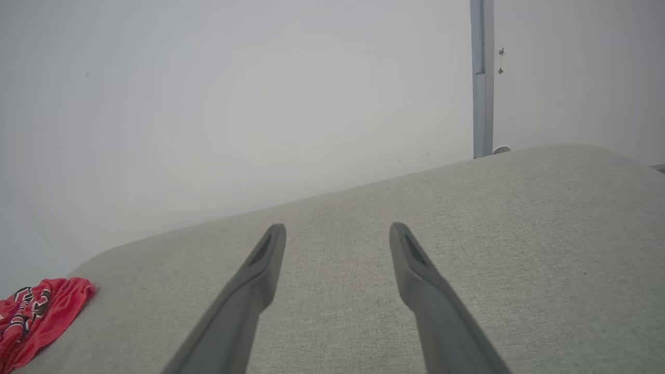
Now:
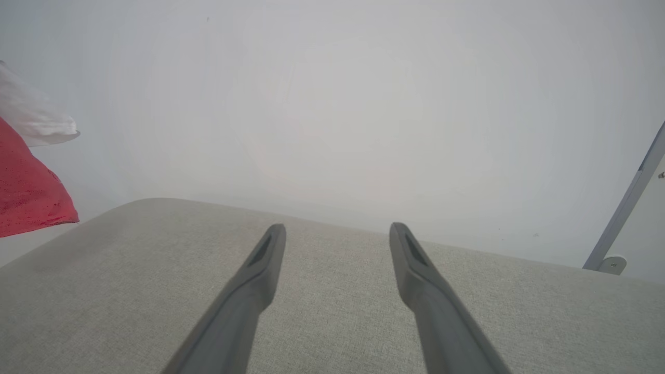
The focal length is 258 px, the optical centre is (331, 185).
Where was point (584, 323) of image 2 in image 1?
[444, 189]
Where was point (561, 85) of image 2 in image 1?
[386, 29]
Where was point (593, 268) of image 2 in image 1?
[480, 158]
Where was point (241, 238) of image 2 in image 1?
[186, 244]
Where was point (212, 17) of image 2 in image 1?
[90, 72]
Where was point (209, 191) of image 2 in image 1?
[156, 229]
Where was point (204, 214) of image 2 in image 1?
[151, 243]
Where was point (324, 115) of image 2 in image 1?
[223, 119]
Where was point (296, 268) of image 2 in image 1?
[234, 244]
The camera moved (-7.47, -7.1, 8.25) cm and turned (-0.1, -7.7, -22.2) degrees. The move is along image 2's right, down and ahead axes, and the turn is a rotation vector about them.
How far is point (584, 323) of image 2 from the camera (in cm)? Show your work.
In image 1: (444, 189)
Lens distortion: too large to triangulate
Depth ≈ 25.7 cm
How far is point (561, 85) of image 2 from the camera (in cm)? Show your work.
In image 1: (386, 29)
Lens distortion: too large to triangulate
Depth ≈ 36.5 cm
